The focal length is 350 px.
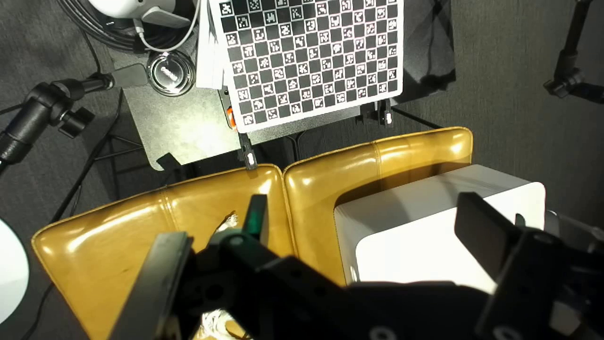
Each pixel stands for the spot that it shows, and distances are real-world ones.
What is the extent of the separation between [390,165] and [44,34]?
1208 millimetres

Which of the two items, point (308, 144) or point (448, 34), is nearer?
point (448, 34)

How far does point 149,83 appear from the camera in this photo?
0.560m

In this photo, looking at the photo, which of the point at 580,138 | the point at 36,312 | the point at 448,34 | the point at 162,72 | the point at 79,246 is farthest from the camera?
the point at 580,138

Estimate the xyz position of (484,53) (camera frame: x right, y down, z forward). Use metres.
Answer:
(0.862, -0.549, 1.626)

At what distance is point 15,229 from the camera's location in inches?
50.17

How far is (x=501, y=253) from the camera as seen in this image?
0.125m

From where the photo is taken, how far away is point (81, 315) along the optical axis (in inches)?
25.33

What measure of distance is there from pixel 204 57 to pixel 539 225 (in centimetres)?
70.7

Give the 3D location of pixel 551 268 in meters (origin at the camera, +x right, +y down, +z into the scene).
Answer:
(0.065, 0.026, 0.091)

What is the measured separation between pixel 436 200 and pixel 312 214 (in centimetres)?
24.9

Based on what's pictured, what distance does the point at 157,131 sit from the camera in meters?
0.588

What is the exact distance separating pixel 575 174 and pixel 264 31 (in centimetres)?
221.8

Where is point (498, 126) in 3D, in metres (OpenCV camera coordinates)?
(1.002, -0.219, 1.759)

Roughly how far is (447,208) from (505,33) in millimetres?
1400

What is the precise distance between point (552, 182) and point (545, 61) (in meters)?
0.685

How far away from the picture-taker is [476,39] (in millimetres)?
1595

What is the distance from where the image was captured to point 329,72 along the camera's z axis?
1.824 feet

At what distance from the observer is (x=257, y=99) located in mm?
532

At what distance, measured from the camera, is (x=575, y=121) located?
1.889 m

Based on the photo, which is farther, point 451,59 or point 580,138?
point 580,138

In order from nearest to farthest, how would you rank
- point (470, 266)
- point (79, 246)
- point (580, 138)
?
point (79, 246)
point (470, 266)
point (580, 138)
